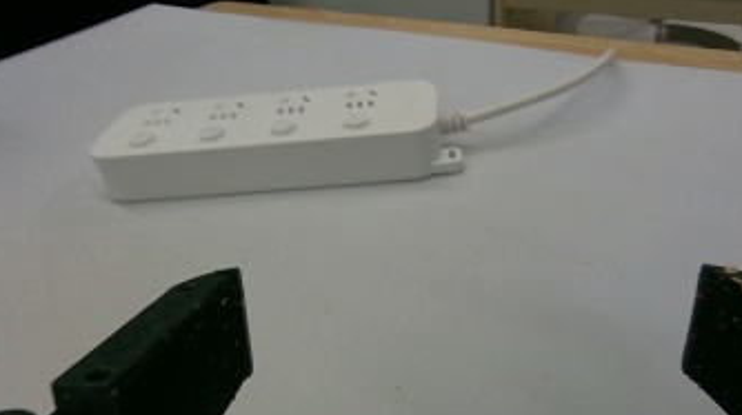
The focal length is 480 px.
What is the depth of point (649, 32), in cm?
171.0
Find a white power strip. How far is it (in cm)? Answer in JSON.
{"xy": [325, 136], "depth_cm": 26.3}
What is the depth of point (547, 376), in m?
0.18
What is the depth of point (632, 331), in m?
0.19
